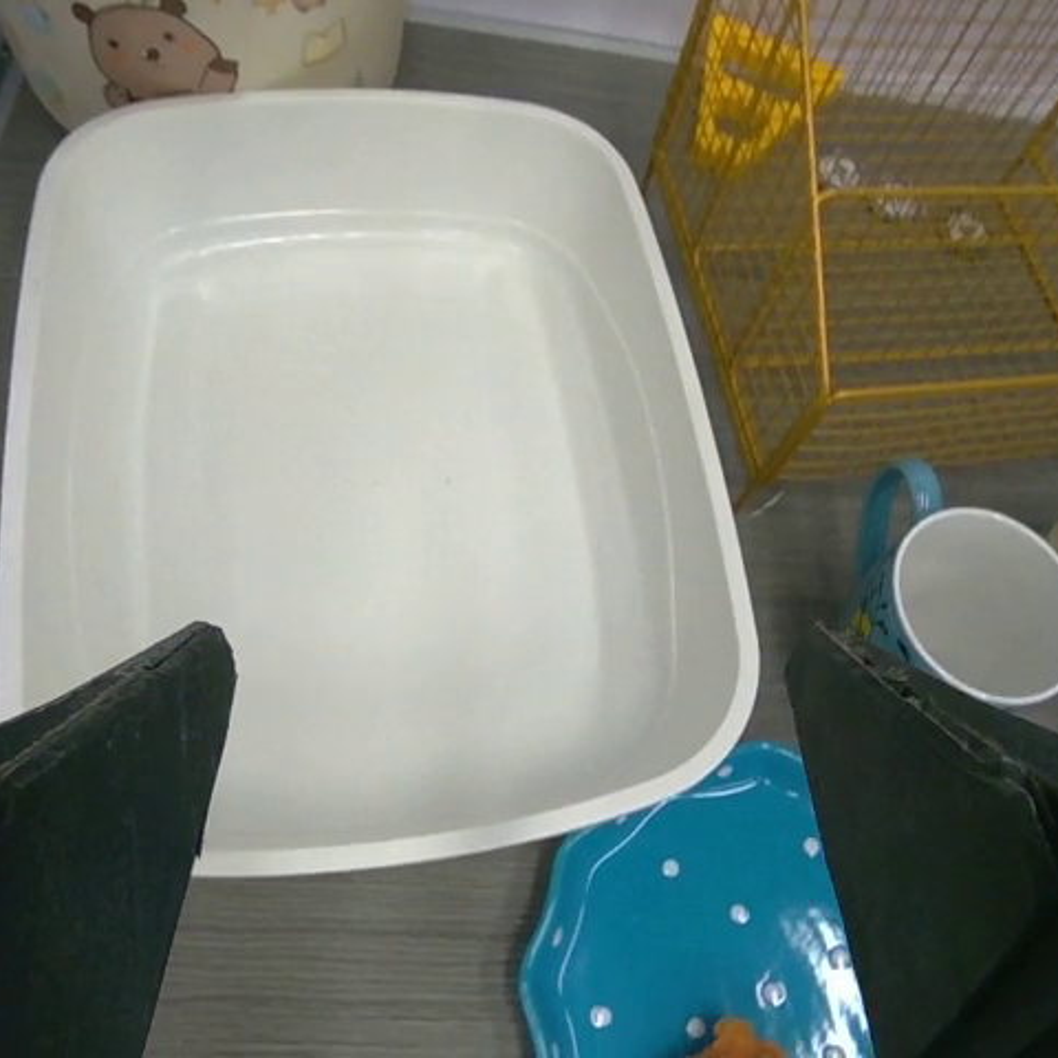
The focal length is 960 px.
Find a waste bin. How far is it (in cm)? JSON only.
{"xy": [106, 54], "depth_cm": 43.0}
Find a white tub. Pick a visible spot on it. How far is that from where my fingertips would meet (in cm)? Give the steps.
Where the fingertips would meet: at (523, 649), depth: about 14.9 cm
White tub: at (360, 441), depth: about 47.0 cm
Ahead = object depth - fingertip depth = 47.0 - 14.9 = 32.1 cm
Right of the fingertips: about -8.7 cm
Down from the fingertips: about -6.3 cm
Straight-line distance = sqrt(ahead^2 + right^2 + down^2) = sqrt(32.1^2 + (-8.7)^2 + (-6.3)^2) = 33.8 cm
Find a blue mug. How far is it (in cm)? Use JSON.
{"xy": [962, 596], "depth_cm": 42.0}
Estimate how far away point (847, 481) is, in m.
0.508
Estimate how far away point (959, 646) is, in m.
0.430
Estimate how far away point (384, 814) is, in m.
0.396
